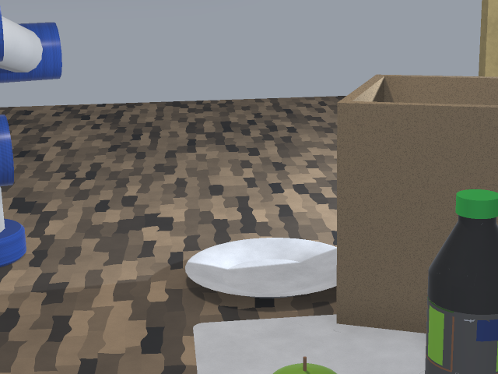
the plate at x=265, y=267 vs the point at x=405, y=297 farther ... The plate at x=265, y=267
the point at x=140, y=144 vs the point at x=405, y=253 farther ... The point at x=140, y=144
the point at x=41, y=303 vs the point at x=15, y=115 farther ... The point at x=15, y=115
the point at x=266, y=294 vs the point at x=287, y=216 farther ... The point at x=287, y=216
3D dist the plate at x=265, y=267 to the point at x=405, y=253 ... 23.0 cm
